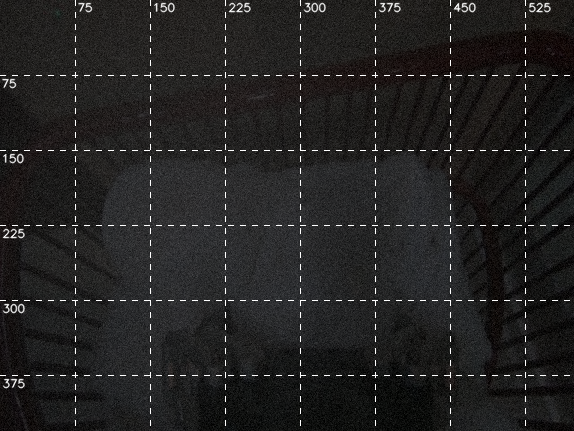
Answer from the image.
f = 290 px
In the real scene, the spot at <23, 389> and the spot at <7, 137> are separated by 186 mm, point to point.
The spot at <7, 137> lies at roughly 259 mm from the camera.
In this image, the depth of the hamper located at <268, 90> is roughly 217 mm.
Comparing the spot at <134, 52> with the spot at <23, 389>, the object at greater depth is the spot at <134, 52>.
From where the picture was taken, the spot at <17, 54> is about 224 mm away.
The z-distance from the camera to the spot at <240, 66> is 260 mm.
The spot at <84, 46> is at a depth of 227 mm.
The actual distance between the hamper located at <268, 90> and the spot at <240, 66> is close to 59 mm.
